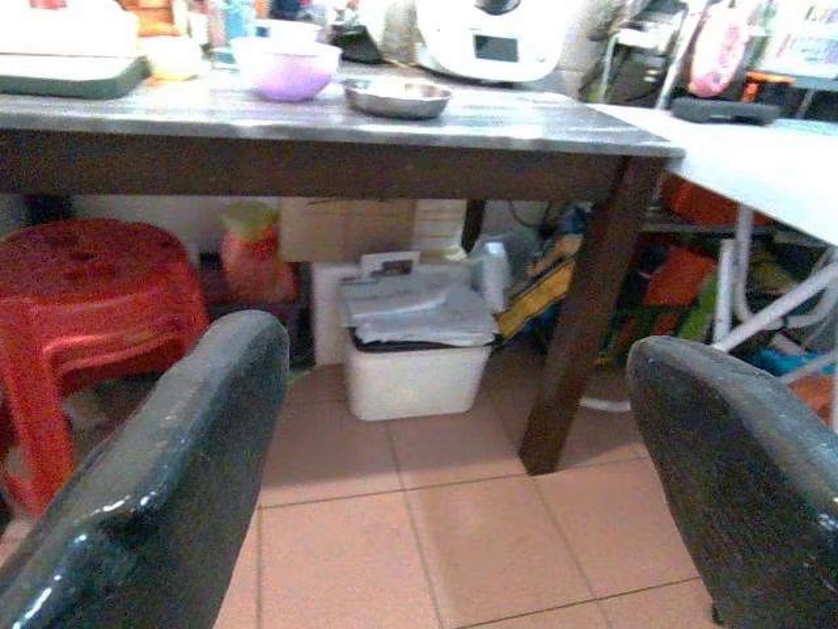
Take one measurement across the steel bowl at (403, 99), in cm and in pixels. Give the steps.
Actual span ≈ 12.9 cm
Edges: (346, 96), (447, 102)
Apparent span = sqrt((447 - 346)^2 + (102 - 96)^2) = 101 px
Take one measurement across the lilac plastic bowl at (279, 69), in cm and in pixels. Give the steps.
Actual span ≈ 12.4 cm
Edges: (239, 66), (334, 74)
Apparent span = sqrt((334 - 239)^2 + (74 - 66)^2) = 95 px
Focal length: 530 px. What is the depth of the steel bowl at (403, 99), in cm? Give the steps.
Distance = focal length * actual span / apparent span = 530 * 12.9 / 101 = 67.7 cm
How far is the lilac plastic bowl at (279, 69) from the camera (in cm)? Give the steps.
Distance = focal length * actual span / apparent span = 530 * 12.4 / 95 = 69.2 cm
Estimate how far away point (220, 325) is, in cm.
9.0
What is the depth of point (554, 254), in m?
1.206
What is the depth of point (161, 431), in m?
0.063
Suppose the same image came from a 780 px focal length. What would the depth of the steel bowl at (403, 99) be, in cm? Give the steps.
Distance = focal length * actual span / apparent span = 780 * 12.9 / 101 = 99.6 cm
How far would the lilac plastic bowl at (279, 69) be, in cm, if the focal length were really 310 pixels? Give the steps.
Distance = focal length * actual span / apparent span = 310 * 12.4 / 95 = 40.5 cm
